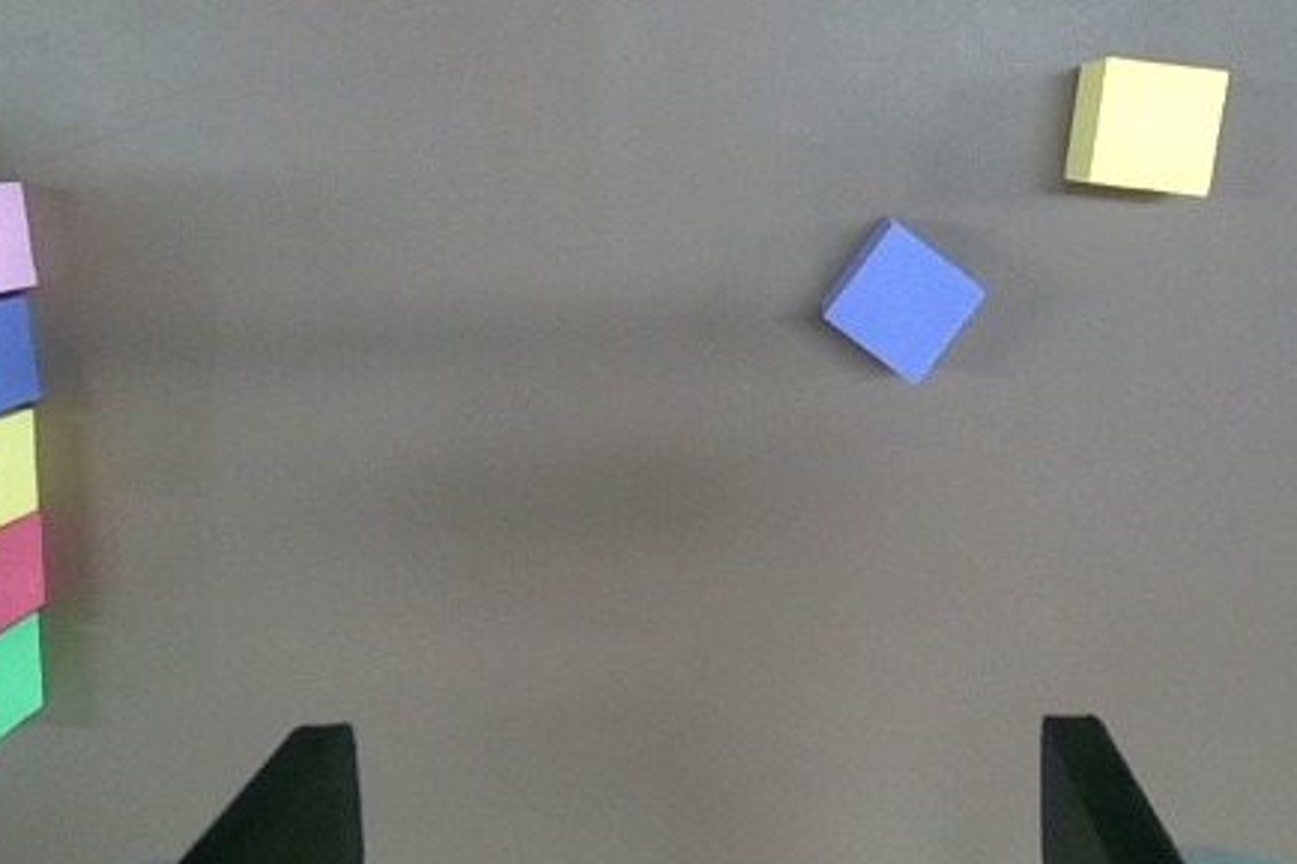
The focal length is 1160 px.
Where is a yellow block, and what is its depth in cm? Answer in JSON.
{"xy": [1146, 127], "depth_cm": 56.7}
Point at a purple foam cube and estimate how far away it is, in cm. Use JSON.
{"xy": [901, 300], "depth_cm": 58.6}
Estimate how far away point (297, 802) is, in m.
0.13
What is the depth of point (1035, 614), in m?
0.67
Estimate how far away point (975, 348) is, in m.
0.65
